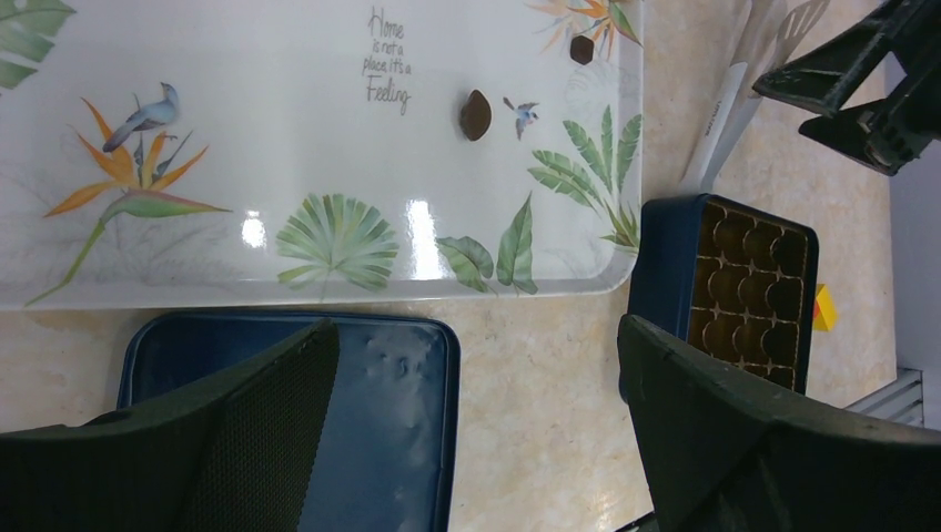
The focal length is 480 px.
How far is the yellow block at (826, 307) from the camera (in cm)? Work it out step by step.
Actual span ~ 5.2 cm
Edges: (826, 285), (826, 330)
Span in the image = 330 - 285 = 45 px
Distance = focal length * actual span / span in the image = 480 * 5.2 / 45 = 55.5 cm
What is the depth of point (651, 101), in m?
0.43
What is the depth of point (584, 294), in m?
0.39
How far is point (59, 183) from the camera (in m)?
0.22
